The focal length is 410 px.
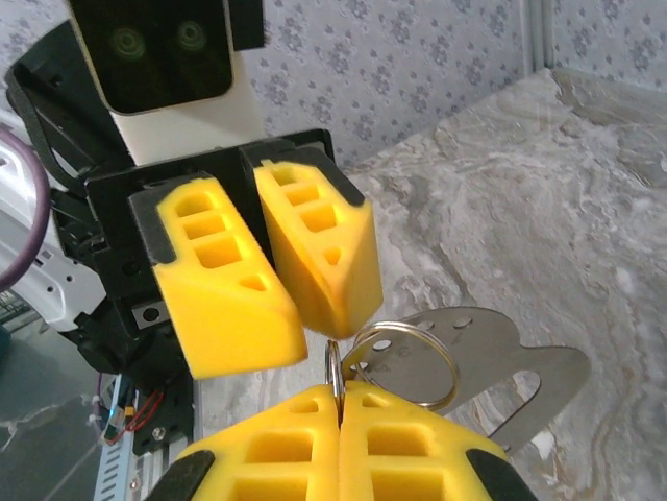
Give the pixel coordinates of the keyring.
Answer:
(334, 366)

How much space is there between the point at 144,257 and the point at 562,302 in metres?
0.381

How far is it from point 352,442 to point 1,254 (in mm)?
400

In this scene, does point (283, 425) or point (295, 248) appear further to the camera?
point (295, 248)

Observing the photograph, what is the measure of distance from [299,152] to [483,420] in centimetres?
29.9

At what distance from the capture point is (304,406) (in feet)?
0.265

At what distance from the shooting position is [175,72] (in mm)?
129

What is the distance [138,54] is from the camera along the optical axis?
0.399ft

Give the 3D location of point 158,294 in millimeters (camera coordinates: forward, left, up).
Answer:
(159, 69, -17)

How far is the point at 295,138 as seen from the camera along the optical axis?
6.46 inches

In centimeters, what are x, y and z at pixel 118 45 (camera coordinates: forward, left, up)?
(11.8, 6.3, 6.0)

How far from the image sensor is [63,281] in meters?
0.385

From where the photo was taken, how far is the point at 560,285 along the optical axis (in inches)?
15.92

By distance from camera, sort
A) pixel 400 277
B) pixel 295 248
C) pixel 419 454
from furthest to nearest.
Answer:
pixel 400 277 > pixel 295 248 > pixel 419 454

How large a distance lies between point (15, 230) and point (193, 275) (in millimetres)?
337

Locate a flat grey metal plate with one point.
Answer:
(500, 360)

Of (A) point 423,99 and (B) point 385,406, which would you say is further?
(A) point 423,99

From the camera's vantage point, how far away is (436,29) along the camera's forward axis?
0.693 meters

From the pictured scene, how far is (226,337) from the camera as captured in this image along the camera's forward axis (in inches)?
3.68
